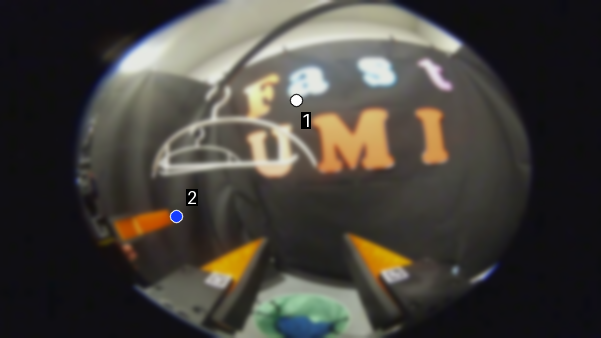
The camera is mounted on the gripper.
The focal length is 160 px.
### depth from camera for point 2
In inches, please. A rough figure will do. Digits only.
29

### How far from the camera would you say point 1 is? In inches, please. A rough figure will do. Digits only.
36

